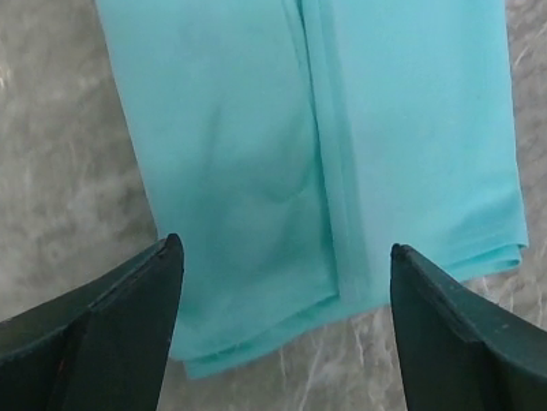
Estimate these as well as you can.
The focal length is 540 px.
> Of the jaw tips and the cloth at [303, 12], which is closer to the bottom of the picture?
the jaw tips
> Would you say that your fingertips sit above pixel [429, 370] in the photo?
yes
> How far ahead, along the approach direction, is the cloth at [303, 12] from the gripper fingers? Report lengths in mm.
roughly 126 millimeters
